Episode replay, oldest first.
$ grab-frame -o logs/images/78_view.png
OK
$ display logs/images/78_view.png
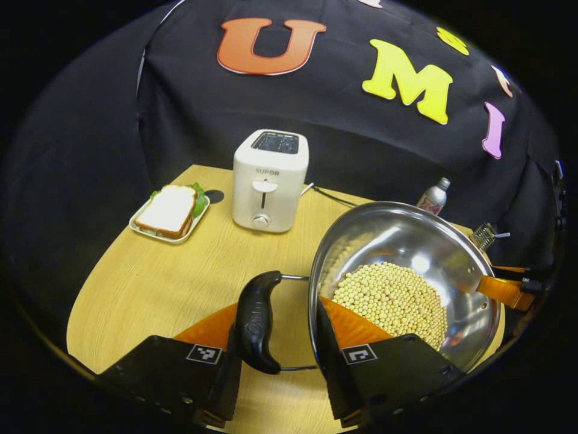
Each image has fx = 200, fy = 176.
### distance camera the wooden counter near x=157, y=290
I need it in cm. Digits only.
21.3

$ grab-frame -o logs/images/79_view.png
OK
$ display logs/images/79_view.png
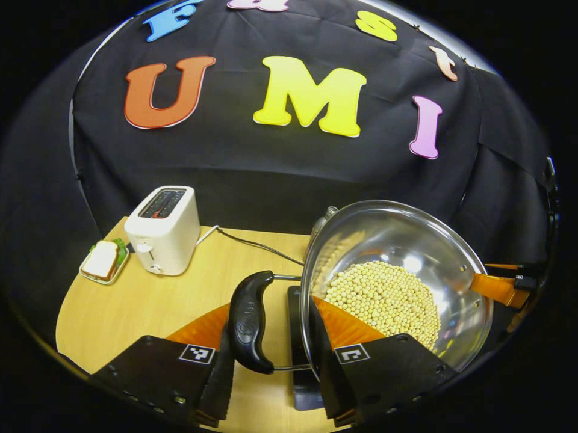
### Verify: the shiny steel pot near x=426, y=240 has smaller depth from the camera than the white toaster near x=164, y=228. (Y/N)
Y.

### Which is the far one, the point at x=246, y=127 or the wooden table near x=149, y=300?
point at x=246, y=127

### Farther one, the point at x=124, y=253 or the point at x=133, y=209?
point at x=133, y=209

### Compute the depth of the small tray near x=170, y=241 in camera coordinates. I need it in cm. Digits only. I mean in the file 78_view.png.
26.8

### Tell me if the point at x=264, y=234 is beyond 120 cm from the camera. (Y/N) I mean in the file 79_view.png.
N.

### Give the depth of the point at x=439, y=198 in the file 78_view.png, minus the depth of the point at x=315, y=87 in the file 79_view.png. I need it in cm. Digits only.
-11.9

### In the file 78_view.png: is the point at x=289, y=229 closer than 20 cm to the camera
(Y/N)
N.

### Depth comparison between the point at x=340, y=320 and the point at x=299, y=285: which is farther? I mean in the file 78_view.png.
point at x=299, y=285

